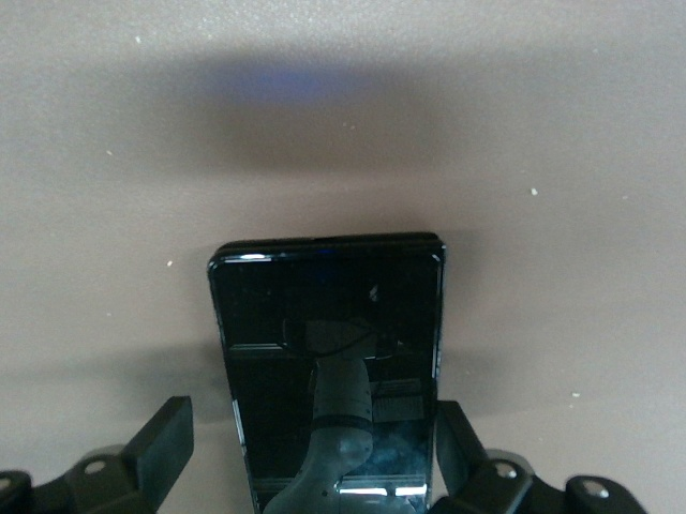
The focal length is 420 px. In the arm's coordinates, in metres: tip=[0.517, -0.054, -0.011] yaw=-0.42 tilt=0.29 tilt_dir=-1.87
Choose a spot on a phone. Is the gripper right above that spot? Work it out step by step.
Phone: pixel (301, 302)
Going straight down, the gripper lands at: (318, 409)
Error right in the image ~ -0.003 m
Error up in the image ~ 0.058 m
Image right, in the arm's axes = (cos(yaw), sin(yaw)) = (cos(-0.42), sin(-0.42)) = (0.913, -0.408)
Image up, in the arm's axes = (-sin(yaw), cos(yaw)) = (0.408, 0.913)
Move = error right * image right + error up * image up = -0.003 * (0.913, -0.408) + 0.058 * (0.408, 0.913) = (0.021, 0.054) m
New position = tip + move = (0.517, -0.054) + (0.021, 0.054) = (0.538, 0.000) m
Distance to move = sqrt(0.021**2 + 0.054**2) = 0.058 m
Lined up (within 0.02 m)? 0.058 >= 0.02, so no
